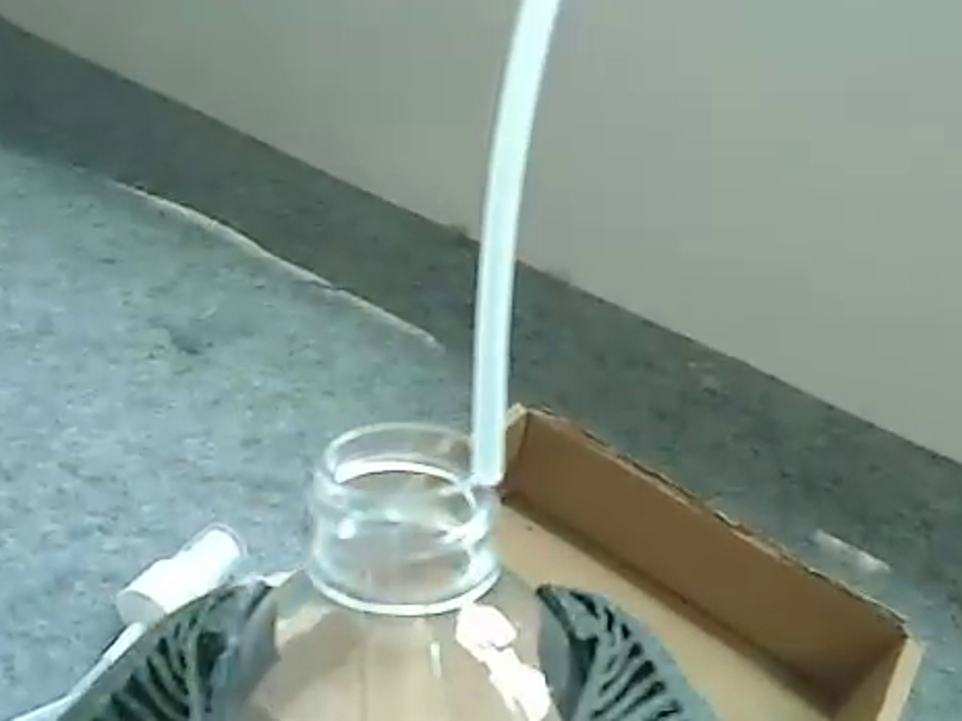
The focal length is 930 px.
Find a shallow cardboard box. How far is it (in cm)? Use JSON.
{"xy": [807, 670], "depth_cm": 32.1}
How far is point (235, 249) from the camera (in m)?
0.47
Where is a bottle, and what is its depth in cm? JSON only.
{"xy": [397, 680], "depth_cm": 10.4}
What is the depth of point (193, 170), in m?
0.52
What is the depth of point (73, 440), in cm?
35.1
